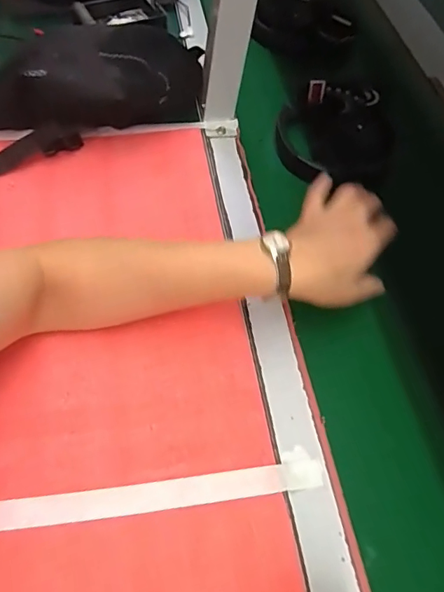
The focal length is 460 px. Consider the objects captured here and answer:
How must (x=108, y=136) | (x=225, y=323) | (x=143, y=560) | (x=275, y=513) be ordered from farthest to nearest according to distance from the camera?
1. (x=108, y=136)
2. (x=225, y=323)
3. (x=275, y=513)
4. (x=143, y=560)

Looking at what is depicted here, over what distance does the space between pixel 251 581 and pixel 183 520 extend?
59 mm

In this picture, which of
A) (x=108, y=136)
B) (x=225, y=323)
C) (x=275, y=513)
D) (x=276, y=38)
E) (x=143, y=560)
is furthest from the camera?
(x=276, y=38)

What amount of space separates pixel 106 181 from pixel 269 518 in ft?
1.261

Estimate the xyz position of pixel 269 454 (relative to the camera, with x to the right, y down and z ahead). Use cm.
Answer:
(3.4, 12.4, 38.8)

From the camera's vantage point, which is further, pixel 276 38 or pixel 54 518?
pixel 276 38

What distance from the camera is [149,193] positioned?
53.9 centimetres

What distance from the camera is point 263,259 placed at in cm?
38.5

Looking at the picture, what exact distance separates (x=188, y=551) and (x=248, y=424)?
0.339ft

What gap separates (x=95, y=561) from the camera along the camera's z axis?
33.1 centimetres

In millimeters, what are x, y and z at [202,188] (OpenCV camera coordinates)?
(-26, -128, 538)

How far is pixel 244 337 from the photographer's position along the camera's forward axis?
43.4 centimetres

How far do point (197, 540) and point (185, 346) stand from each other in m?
0.148

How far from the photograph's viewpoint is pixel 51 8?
0.673 m

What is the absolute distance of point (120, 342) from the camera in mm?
407

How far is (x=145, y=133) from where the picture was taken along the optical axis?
553mm

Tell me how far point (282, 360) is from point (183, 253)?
5.44 inches

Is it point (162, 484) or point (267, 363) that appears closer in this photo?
point (162, 484)

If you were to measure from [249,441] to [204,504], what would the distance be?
0.197 feet

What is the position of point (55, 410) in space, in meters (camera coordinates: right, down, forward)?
(-0.138, 0.092, 0.374)

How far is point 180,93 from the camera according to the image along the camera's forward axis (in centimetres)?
61.4

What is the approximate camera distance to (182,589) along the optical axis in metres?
0.331

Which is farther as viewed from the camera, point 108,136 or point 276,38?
point 276,38
